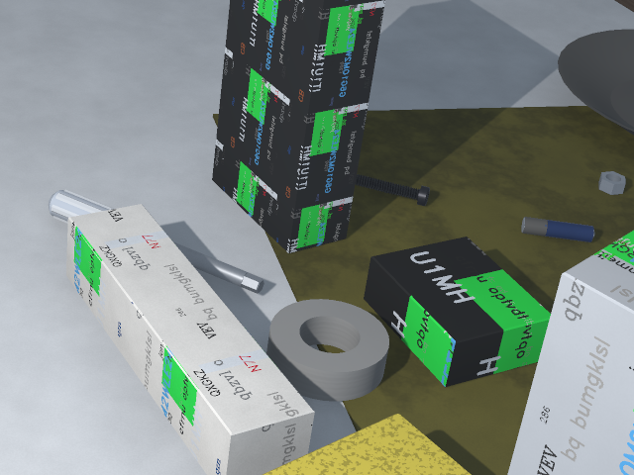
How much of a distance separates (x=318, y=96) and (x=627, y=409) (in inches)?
12.18

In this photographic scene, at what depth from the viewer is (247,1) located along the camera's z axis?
0.79 m

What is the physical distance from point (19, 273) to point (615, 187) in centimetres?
40.0

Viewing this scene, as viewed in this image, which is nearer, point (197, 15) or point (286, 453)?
point (286, 453)

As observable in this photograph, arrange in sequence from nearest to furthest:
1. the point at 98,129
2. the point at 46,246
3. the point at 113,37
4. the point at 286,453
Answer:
1. the point at 286,453
2. the point at 46,246
3. the point at 98,129
4. the point at 113,37

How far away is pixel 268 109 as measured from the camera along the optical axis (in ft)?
2.61

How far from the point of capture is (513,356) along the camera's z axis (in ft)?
2.42

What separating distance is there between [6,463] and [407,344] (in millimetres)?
227

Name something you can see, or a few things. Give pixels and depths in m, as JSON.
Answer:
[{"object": "box", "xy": [457, 310], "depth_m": 0.731}]

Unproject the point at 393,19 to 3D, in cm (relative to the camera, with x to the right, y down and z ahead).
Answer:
(6.3, -17.9, 113.1)

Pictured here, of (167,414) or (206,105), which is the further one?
(206,105)

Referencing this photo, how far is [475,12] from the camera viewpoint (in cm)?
116.5

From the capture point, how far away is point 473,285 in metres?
0.75

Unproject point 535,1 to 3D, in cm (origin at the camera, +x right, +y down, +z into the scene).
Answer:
(19.1, -20.7, 120.3)

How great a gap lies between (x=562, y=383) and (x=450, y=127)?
47.0 cm

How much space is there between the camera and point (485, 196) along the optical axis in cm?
89.9

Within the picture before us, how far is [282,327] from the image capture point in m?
0.72

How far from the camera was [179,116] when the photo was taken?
94.3 centimetres
